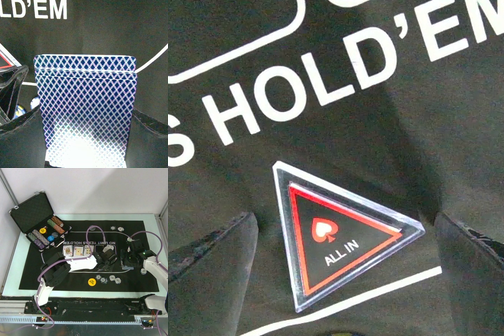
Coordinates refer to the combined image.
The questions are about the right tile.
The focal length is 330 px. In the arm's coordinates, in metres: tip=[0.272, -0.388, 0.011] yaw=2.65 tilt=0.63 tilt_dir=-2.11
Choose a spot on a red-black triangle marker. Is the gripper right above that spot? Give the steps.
Red-black triangle marker: at (340, 233)
Going straight down, the gripper lands at: (346, 219)
Offset right in the image ≈ -0.004 m
Offset up in the image ≈ -0.005 m
Image right, in the arm's axes = (cos(yaw), sin(yaw)) = (cos(2.65), sin(2.65)) = (-0.882, 0.472)
Image up, in the arm's axes = (-sin(yaw), cos(yaw)) = (-0.472, -0.882)
Move = offset right × image right + offset up × image up = -0.004 × (-0.882, 0.472) + (-0.005) × (-0.472, -0.882) = (0.006, 0.003) m
New position = tip + move = (0.272, -0.388) + (0.006, 0.003) = (0.278, -0.385) m
Distance to move = √(0.006² + 0.003²) = 0.007 m
Lined up (within 0.02 m)? 0.007 < 0.02, so yes
